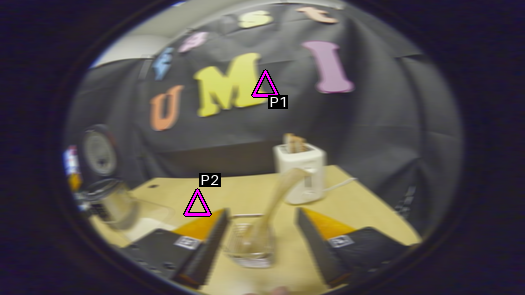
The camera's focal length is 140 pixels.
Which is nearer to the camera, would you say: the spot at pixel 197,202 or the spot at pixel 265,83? the spot at pixel 197,202
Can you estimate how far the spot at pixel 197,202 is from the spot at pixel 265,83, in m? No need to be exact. about 0.62 m
